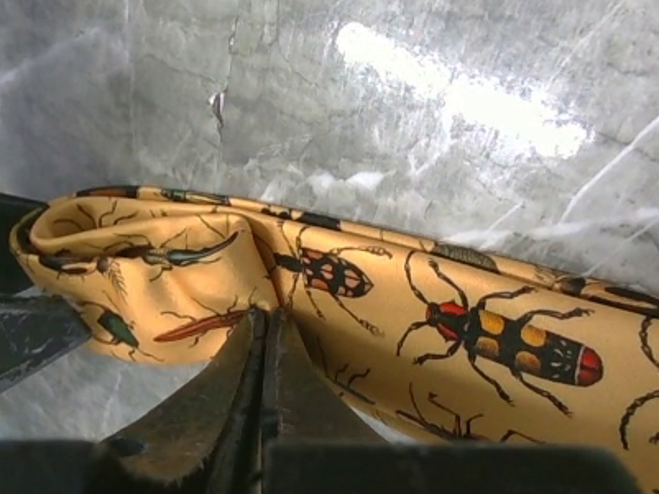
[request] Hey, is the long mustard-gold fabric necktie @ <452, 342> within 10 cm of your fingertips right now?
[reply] Yes.
